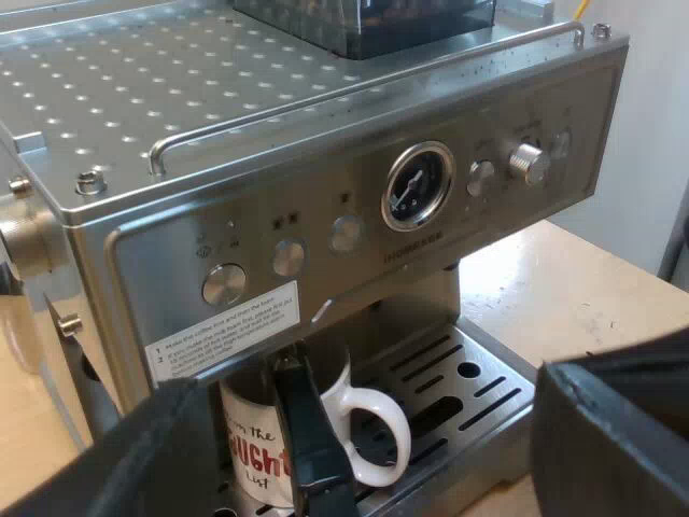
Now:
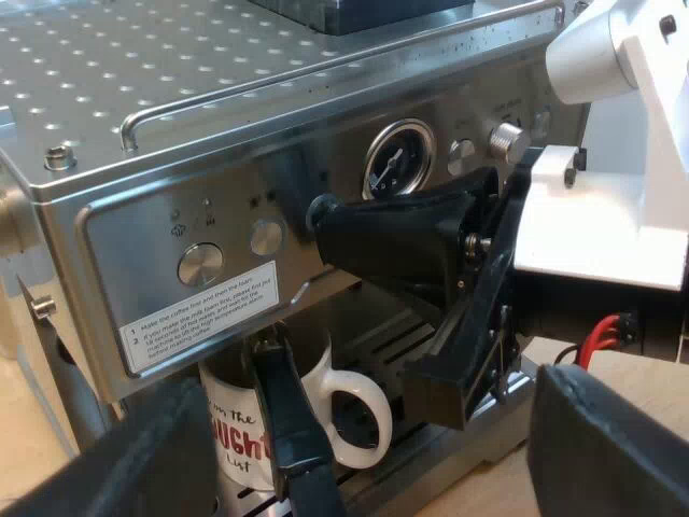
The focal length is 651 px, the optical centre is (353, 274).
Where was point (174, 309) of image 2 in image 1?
[198, 328]
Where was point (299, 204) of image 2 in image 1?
[321, 225]
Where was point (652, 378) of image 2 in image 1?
hidden
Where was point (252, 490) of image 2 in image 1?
[270, 507]
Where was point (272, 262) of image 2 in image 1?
[294, 282]
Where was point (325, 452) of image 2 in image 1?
[345, 471]
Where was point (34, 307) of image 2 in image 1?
[61, 325]
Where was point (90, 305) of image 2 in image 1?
[118, 324]
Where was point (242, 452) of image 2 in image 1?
[261, 469]
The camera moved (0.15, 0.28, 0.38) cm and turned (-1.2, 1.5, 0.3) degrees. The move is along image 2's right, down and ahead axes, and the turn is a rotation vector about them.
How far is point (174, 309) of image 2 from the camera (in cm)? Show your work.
Same point in image 1: (198, 328)
Lens distortion: small
Without the rotation = (198, 328) rotated by (1.2, -1.5, -0.3) degrees = (180, 315)
Parallax in x = 180 - 174 = 6 px, too small to triangulate
Estimated depth ≈ 25.7 cm
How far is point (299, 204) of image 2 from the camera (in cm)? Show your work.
Same point in image 1: (321, 225)
Lens distortion: small
Without the rotation = (321, 225) rotated by (1.2, -1.5, -0.3) degrees = (304, 211)
Parallax in y = 211 - 204 = 7 px, too small to triangulate
Estimated depth ≈ 27.3 cm
